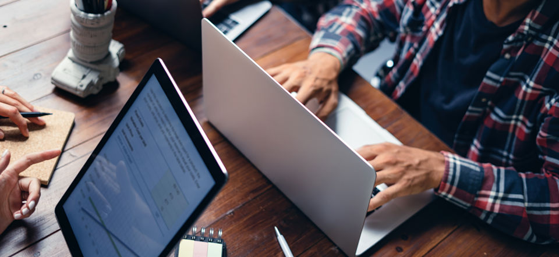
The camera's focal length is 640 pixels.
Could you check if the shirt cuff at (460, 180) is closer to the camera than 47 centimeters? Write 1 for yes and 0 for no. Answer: 0
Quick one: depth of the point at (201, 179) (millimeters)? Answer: ~768 millimeters.
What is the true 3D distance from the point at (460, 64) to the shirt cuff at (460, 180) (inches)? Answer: ~11.8 inches.
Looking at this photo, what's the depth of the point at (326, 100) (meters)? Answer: ~1.190 meters.
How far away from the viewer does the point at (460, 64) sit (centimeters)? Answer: ~128.7 centimeters.
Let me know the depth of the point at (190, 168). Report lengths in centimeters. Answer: ~78.2 centimeters.
